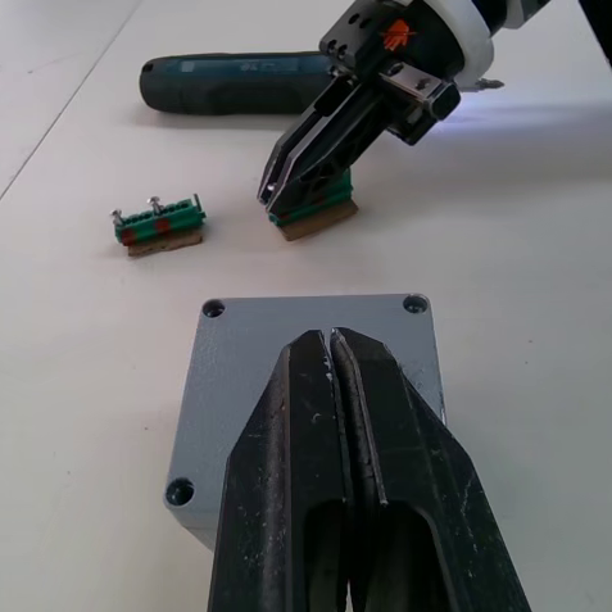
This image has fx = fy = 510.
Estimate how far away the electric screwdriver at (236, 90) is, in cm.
31.1
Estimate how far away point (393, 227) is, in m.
0.260
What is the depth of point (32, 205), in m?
0.308
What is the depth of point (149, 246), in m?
0.268
